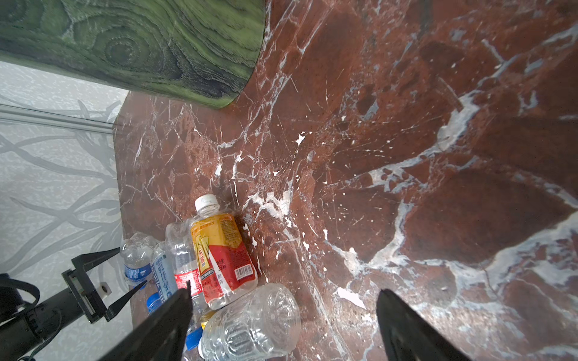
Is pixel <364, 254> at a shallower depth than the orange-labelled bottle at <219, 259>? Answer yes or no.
yes
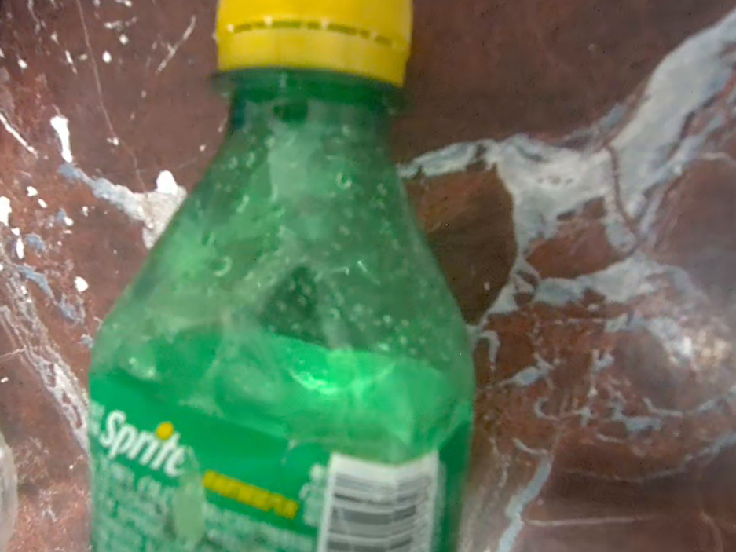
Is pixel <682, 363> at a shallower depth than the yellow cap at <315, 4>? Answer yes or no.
no
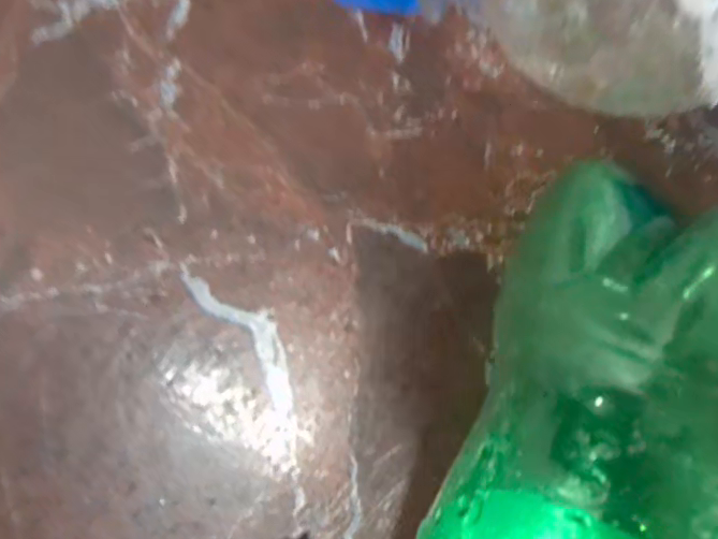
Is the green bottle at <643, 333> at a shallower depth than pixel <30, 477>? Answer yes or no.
yes
